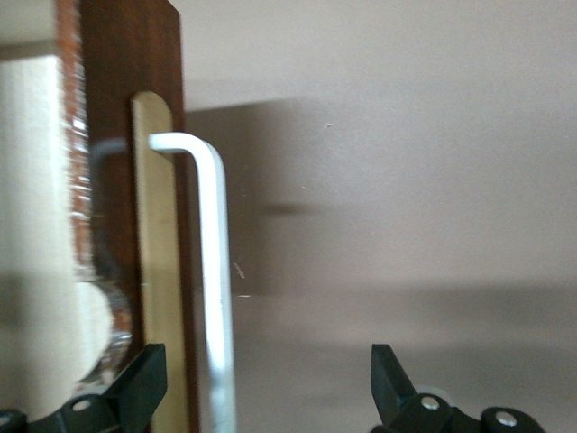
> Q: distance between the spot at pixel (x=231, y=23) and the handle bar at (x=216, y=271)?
~24.5 centimeters.
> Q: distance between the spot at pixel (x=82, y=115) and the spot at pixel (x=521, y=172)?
~27.8 centimeters.
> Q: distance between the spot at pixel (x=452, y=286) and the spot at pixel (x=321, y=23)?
~23.7 centimeters.
